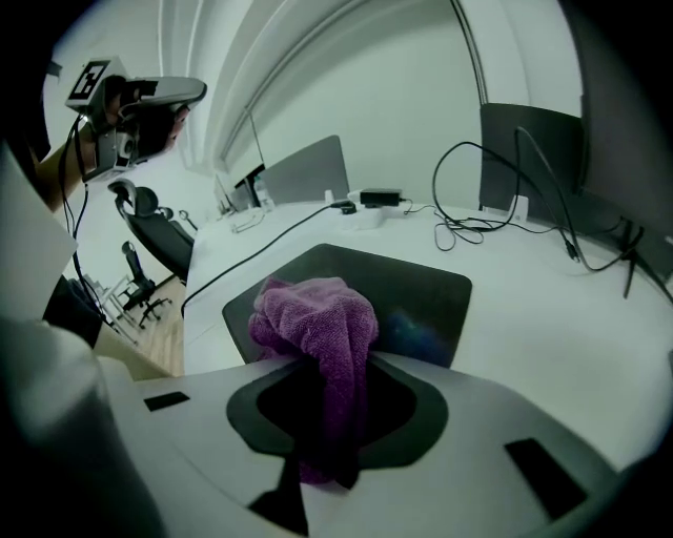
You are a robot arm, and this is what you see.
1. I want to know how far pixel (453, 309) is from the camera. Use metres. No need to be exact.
Estimated at 0.13 metres.
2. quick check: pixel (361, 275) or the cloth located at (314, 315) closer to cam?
The cloth located at (314, 315) sits closer.
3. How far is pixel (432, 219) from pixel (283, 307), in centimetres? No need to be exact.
About 35 centimetres.
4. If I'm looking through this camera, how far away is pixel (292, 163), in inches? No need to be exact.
Roughly 27 inches from the viewpoint.
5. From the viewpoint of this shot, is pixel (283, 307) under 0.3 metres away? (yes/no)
Yes
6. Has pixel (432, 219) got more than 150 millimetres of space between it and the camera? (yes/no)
Yes
